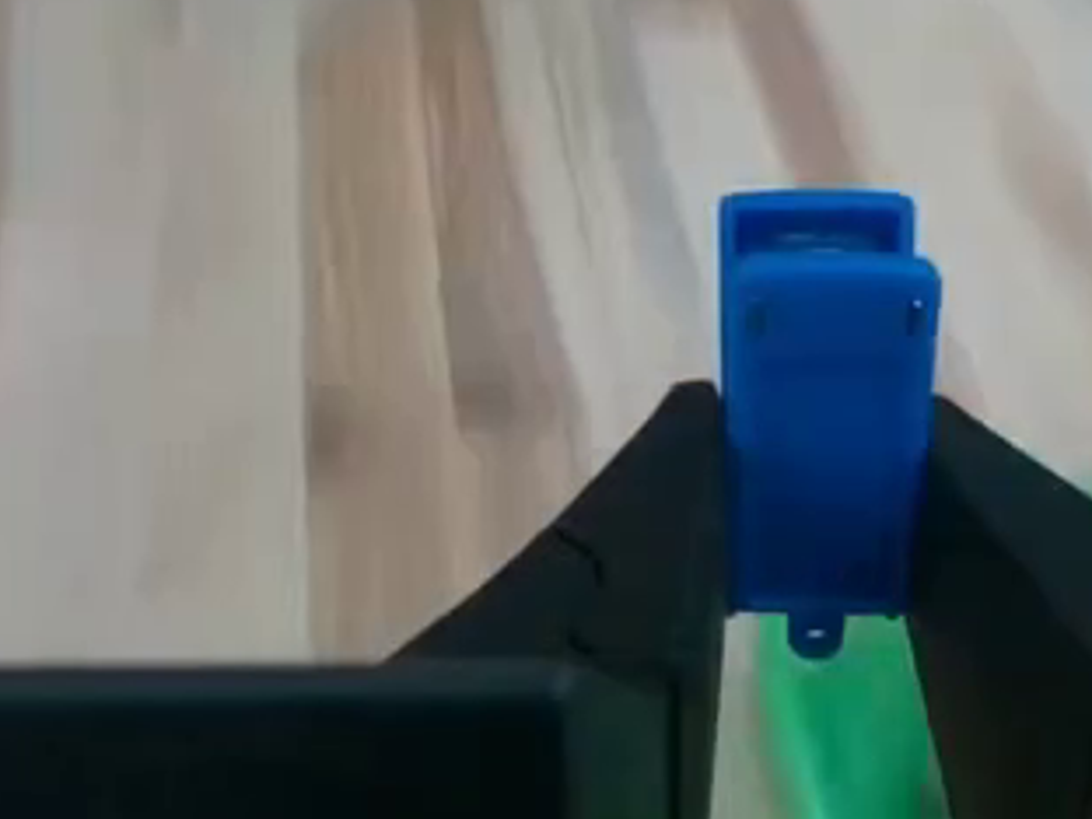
Question: i need the depth for the small blue stapler @ column 827, row 411
Answer in a sentence.
Answer: The depth is 92 mm.

Question: Measured side to side, is the small blue stapler @ column 827, row 411 larger than 28 mm? Yes or no?
Answer: No.

Question: how long is the thing, the small blue stapler @ column 827, row 411
Answer in a sentence.
Answer: It's about 41 mm long.

